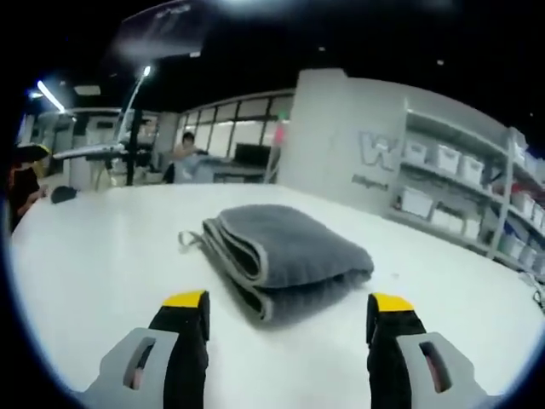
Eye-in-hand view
The person @ [186, 146] lies at roughly 2.5 meters from the camera.
Between pixel [301, 151] and pixel [315, 224], the lens is nearest to pixel [315, 224].
Between pixel [410, 201] and the towel @ [285, 255], the nearer to the camera turns out to be the towel @ [285, 255].
The camera is separated from pixel [171, 170] by 2.4 meters.
Measured point to point, the person @ [186, 146] and the towel @ [285, 255] are 3.1 meters apart.
Taking pixel [175, 286] as the reference, pixel [296, 220] is farther away by 0.1 meters.
In camera coordinates, pixel [399, 186] has a depth of 2.0 meters.
Measured in 3D, the distance from pixel [301, 151] to pixel [171, 170] is 2.1 meters.
